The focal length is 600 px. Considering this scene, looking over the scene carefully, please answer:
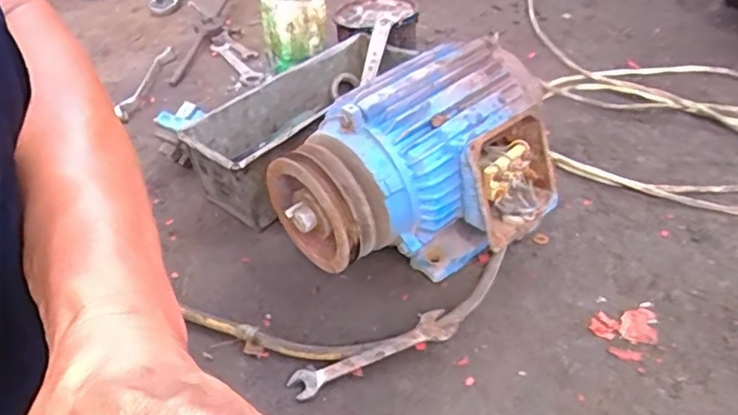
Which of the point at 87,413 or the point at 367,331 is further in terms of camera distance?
the point at 367,331

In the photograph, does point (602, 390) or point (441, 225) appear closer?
point (602, 390)

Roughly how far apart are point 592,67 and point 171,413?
0.90 meters

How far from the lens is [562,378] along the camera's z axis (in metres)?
0.52

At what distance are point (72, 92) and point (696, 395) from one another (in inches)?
20.45

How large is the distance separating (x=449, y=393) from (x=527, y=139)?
0.24 meters

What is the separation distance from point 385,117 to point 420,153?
4.8cm

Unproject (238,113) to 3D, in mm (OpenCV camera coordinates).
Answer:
(-155, -112, 710)

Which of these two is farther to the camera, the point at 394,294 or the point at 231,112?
the point at 231,112

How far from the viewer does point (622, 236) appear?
0.65 m

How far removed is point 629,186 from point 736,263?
143mm

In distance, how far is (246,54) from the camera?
39.98 inches

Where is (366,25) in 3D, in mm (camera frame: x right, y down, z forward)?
(-4, -260, 854)

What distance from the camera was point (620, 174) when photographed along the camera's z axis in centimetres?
72.9

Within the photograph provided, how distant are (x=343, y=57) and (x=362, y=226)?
1.254 feet

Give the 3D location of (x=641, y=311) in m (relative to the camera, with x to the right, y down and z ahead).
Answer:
(0.261, 0.100, 0.572)

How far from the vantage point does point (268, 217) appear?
670mm

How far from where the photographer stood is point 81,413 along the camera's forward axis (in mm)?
175

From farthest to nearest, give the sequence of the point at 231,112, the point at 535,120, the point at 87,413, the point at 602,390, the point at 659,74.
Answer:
1. the point at 659,74
2. the point at 231,112
3. the point at 535,120
4. the point at 602,390
5. the point at 87,413

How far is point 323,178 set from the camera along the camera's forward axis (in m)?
0.51

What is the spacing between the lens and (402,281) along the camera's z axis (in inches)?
24.05

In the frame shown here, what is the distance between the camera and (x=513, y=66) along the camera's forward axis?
62.5 cm

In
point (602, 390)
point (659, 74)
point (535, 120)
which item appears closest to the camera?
point (602, 390)
